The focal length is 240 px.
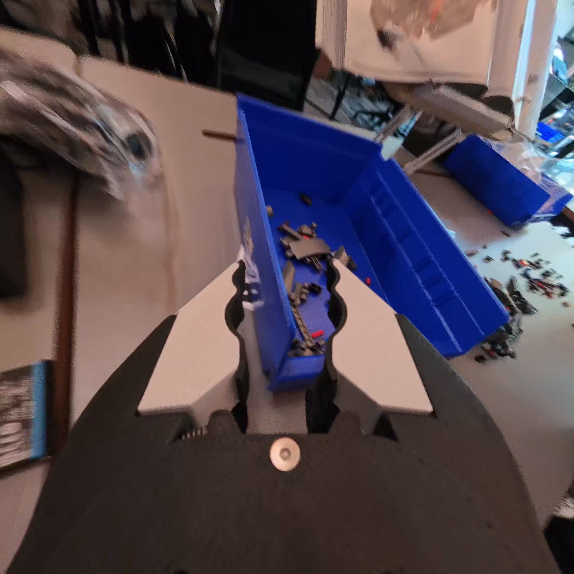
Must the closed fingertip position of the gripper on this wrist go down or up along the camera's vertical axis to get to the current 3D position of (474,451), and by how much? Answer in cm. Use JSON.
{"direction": "down", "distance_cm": 5.2}

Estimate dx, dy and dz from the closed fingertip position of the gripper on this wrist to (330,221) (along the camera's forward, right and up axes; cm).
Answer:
(22.3, 6.7, 8.6)

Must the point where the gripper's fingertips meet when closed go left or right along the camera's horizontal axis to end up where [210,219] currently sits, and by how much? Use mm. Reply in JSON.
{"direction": "left", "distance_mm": 92}

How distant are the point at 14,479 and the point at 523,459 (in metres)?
0.429

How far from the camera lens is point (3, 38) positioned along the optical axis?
1.083ft

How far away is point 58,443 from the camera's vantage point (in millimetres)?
146

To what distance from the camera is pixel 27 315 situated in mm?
173

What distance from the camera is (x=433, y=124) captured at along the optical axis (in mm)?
652

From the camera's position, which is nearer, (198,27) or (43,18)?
(198,27)

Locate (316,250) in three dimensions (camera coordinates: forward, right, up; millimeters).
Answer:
(307, 37, 47)

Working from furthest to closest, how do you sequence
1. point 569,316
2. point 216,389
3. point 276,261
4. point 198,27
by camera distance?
point 198,27 → point 569,316 → point 276,261 → point 216,389

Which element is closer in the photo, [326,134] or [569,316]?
[326,134]

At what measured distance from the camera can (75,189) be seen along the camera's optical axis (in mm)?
248

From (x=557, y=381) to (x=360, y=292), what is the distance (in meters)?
0.465

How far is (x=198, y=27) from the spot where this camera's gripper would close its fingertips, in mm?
1646

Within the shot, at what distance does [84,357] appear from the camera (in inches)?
6.89

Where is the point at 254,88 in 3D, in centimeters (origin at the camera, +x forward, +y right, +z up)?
(120.3, -16.4, 99.0)

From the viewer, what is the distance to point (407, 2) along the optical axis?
273mm

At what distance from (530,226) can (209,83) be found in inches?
59.07

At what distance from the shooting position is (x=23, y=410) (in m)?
0.137

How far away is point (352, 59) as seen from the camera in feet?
0.864

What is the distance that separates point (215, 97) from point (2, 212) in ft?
1.452

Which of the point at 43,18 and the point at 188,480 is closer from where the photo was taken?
the point at 188,480

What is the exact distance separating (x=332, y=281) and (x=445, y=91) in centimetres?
36.8

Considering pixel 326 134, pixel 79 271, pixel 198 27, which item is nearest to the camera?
pixel 79 271

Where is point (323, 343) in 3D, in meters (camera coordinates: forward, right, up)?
(0.249, 0.038, -0.059)

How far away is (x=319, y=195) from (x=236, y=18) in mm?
1122
